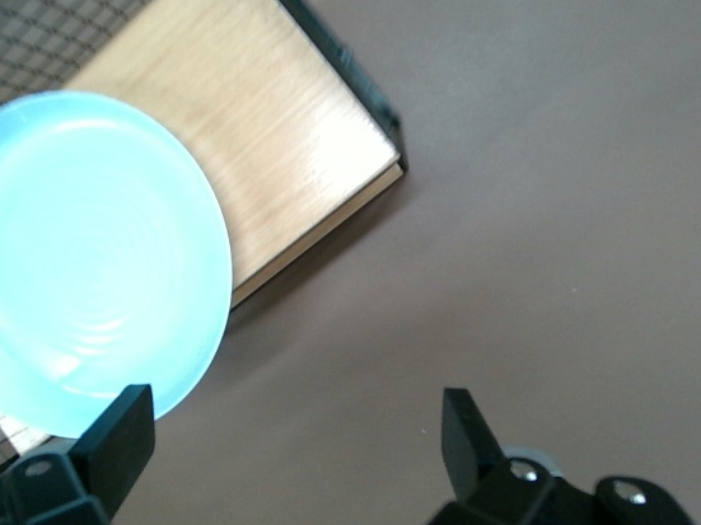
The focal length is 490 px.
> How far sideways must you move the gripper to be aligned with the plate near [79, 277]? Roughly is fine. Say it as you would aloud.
Thirteen centimetres left.
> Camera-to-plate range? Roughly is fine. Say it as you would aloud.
Twenty-eight centimetres.
